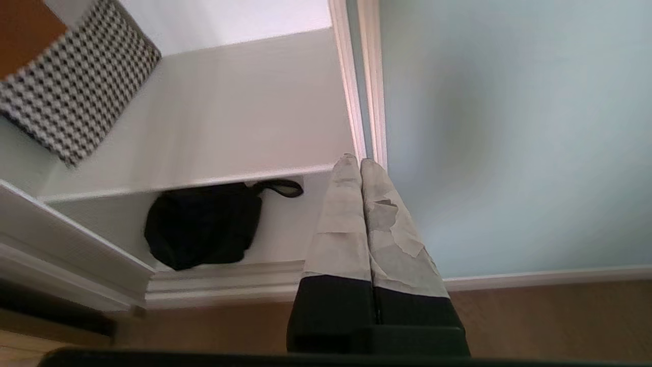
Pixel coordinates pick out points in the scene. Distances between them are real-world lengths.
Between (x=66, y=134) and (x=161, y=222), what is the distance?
42.3cm

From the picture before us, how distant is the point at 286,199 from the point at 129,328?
67.6 cm

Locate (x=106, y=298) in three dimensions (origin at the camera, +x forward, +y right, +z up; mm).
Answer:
(970, -669, -342)

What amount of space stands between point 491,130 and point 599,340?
0.819 m

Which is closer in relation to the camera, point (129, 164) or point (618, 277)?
point (129, 164)

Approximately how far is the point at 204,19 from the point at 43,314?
945 millimetres

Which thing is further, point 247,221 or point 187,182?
point 247,221

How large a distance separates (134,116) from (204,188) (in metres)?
0.395

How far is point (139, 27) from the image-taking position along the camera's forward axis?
34.88 inches

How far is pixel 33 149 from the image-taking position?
2.400 ft

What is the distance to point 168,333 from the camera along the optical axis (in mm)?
1055

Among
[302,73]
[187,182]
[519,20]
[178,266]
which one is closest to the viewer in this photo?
[519,20]

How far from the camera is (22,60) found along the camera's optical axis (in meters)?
0.626

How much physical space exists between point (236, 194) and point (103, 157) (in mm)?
461

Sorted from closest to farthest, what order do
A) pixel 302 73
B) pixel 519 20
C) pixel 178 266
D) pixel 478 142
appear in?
pixel 519 20, pixel 478 142, pixel 302 73, pixel 178 266

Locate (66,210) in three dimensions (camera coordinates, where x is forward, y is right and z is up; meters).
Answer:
(0.799, -0.650, -0.063)

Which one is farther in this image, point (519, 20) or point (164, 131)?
point (164, 131)

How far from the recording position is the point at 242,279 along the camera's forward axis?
1.046 meters

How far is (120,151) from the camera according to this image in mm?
749

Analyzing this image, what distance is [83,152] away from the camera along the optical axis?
2.484 feet

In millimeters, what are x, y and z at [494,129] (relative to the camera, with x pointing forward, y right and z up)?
(473, 243, 81)

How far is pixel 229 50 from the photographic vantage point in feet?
3.029

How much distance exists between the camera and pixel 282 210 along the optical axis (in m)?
1.163
